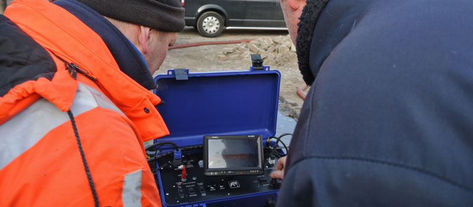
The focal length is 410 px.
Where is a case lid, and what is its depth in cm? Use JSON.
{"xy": [218, 103], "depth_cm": 135.2}
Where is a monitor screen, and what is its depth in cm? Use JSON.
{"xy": [233, 153], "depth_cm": 127.0}
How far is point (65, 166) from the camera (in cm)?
81.8
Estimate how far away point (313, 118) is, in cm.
70.3
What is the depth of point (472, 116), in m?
0.684
